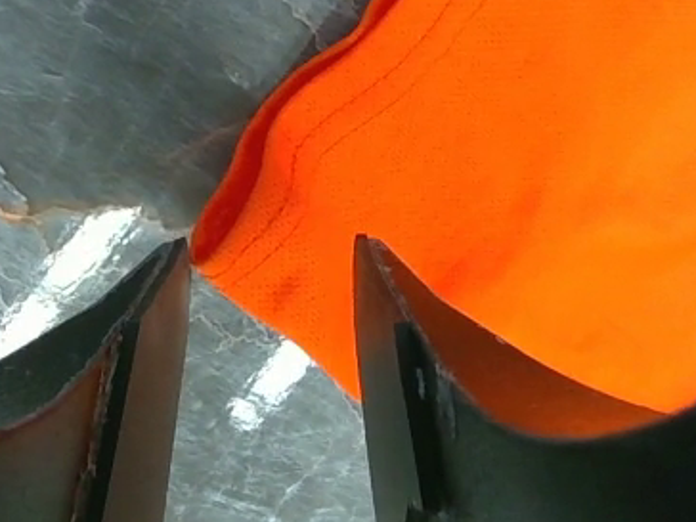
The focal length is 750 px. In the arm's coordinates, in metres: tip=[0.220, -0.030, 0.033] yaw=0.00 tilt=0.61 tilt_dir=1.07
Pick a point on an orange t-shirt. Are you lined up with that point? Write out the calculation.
Orange t-shirt: pixel (599, 106)
Spot straight below the gripper: (239, 218)
Gap right in the image ≈ 0.096 m
Gap up in the image ≈ 0.017 m
Image right, in the arm's axes = (cos(yaw), sin(yaw)) = (cos(0.00), sin(0.00)) = (1.000, 0.000)
Image up, in the arm's axes = (-sin(yaw), cos(yaw)) = (0.000, 1.000)
Move = gap right × image right + gap up × image up = 0.096 × (1.000, 0.000) + 0.017 × (0.000, 1.000) = (0.096, 0.017) m
Target = tip + move = (0.220, -0.030) + (0.096, 0.017) = (0.316, -0.013) m
Length of the move = √(0.096² + 0.017²) = 0.097 m
Lined up (within 0.02 m)? 0.097 ≥ 0.02, so no
